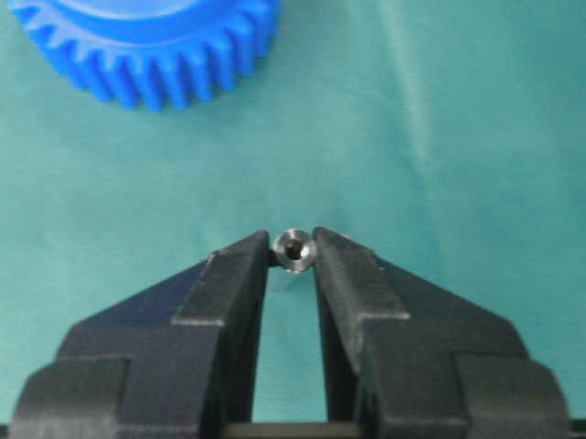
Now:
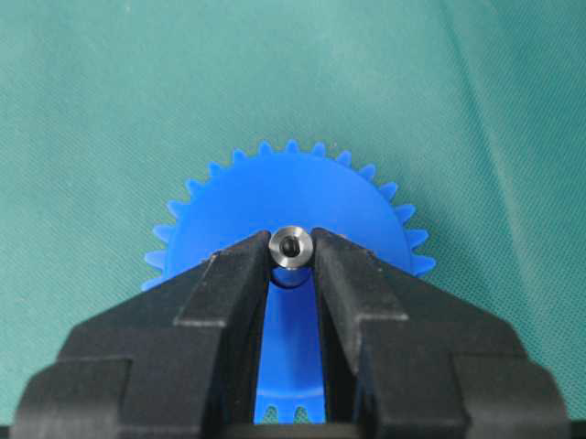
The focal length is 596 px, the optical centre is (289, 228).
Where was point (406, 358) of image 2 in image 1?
on the gripper
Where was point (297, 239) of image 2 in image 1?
moved
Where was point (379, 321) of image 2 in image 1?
on the gripper
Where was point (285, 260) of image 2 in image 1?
moved
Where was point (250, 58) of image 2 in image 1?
out of view
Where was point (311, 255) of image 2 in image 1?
moved
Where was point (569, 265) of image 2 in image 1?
out of view
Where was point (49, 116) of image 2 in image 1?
out of view
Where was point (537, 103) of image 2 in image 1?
out of view
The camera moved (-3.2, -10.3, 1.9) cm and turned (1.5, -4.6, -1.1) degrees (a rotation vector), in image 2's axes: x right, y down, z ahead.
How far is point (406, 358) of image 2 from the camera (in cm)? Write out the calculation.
Same point in image 1: it moves with the camera, so can't triangulate
Depth ≈ 8.1 cm
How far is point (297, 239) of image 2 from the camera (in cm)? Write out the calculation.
Same point in image 1: it moved, so can't triangulate
Depth ≈ 16.2 cm
